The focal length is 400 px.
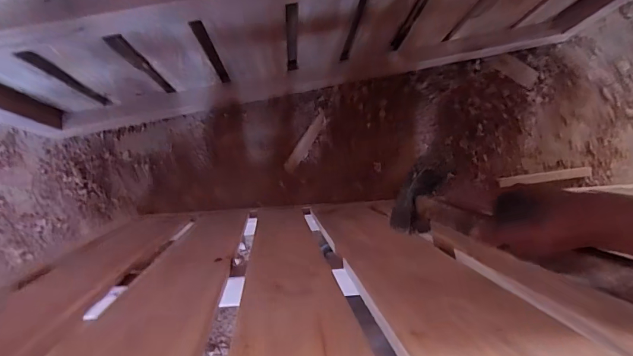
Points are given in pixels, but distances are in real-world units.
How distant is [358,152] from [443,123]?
0.253 m

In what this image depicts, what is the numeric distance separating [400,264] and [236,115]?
70.4 centimetres

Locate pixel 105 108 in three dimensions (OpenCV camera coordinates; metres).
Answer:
(-0.503, -0.165, 0.961)

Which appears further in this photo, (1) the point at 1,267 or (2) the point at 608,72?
(2) the point at 608,72

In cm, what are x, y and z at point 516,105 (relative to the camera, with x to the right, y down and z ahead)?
(55.8, -20.3, 112.0)

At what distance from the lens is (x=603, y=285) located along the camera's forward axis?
0.344 meters

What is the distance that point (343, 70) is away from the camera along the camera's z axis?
3.374 feet

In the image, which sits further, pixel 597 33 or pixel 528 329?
pixel 597 33

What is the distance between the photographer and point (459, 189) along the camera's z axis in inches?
43.97

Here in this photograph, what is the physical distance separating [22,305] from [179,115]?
663 millimetres

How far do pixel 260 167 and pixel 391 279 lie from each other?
2.249ft

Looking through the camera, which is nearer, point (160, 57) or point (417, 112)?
point (160, 57)

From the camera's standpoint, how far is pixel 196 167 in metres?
1.058

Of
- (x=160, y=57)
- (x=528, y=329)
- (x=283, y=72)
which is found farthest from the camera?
(x=283, y=72)

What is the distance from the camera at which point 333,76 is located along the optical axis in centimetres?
101.7

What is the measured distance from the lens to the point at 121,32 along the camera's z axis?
25.60 inches

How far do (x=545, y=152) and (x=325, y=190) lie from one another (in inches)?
24.87

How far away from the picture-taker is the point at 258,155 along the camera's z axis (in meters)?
1.077

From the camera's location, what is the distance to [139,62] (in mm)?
790

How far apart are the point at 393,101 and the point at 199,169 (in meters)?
0.547

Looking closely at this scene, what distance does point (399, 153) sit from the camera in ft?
3.600

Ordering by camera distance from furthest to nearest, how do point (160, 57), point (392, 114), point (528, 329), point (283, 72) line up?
point (392, 114) > point (283, 72) > point (160, 57) > point (528, 329)

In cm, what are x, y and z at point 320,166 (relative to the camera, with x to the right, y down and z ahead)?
(1.0, -3.1, 108.8)
